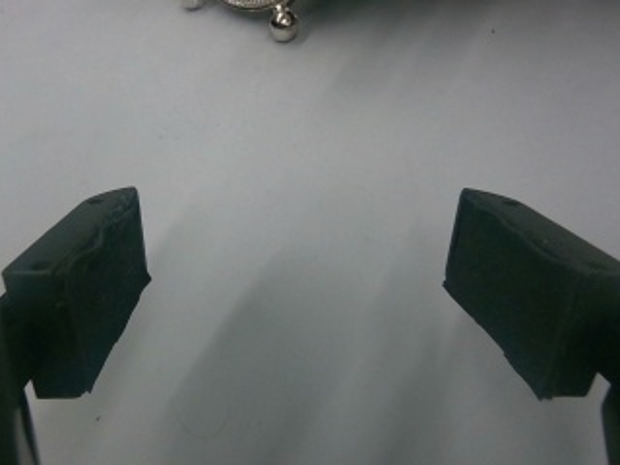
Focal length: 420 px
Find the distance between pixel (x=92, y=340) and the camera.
Roughly 7.4 cm.

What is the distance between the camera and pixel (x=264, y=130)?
Roughly 15.6 cm.

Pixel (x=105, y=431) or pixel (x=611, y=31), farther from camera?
Pixel (x=611, y=31).

